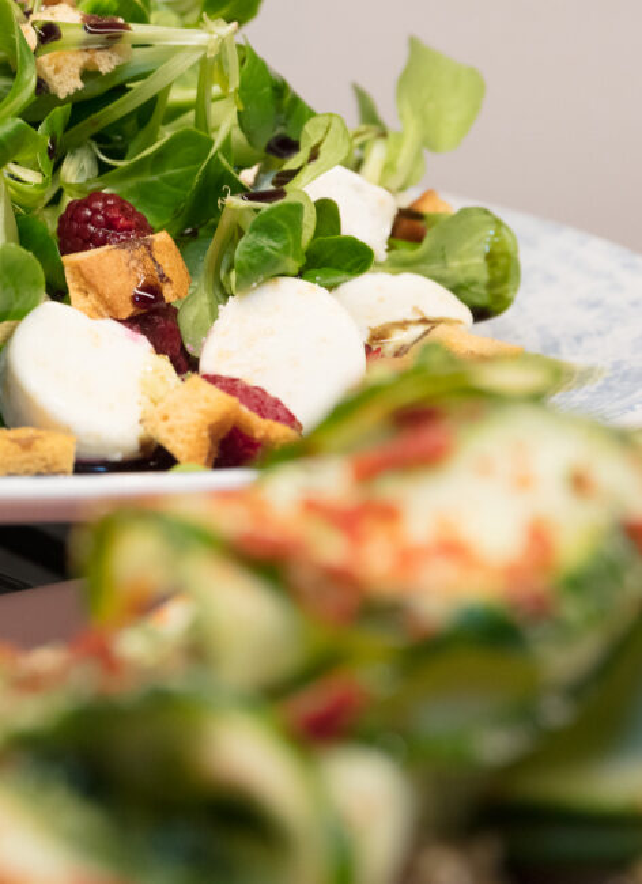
### i wonder if the white cheese slice located at column 287, row 346 is wider than 20 mm
Yes or no?
yes

### Jaw opening for the raspberry located at column 260, row 407 in mm?
roughly 20 mm

### Measure the crouton located at column 207, row 422 for me, longest side. In mm, please.
roughly 27 mm

### How much length does the toasted bread crouton located at column 453, row 344 have in mm?
roughly 31 mm

